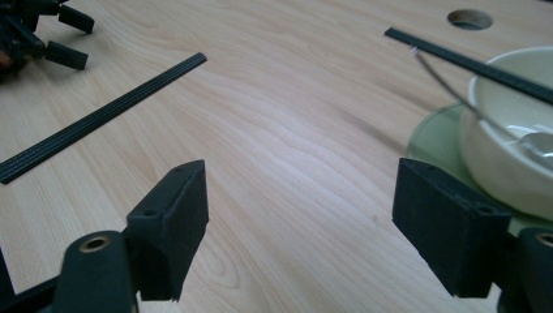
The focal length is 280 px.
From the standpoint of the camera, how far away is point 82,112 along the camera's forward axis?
31.2 cm

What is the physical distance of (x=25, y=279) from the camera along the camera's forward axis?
0.678 feet

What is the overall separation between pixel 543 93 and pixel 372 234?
132mm

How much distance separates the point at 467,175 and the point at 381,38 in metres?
0.198

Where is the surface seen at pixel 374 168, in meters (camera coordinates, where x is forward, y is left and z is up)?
(0.234, -0.082, -0.010)

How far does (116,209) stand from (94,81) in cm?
19.6

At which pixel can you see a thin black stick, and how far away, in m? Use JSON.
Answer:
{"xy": [457, 59], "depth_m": 0.197}

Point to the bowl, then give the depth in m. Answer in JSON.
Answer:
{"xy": [515, 162], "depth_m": 0.150}

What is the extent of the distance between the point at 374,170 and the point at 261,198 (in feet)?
0.314

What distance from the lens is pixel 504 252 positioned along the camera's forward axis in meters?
0.065

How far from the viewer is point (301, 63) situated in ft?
1.066

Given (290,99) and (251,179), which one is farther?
(290,99)

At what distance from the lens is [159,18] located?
1.391 feet

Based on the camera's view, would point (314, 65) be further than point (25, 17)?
No

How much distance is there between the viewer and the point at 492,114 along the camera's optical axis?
0.217 metres

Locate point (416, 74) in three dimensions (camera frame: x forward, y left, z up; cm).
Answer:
(29.6, -14.7, 8.5)

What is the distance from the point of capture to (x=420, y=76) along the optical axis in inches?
11.58

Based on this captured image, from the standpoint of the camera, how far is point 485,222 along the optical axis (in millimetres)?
65

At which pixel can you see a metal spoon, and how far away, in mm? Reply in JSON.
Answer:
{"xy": [538, 140], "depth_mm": 199}

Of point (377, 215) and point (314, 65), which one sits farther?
point (314, 65)
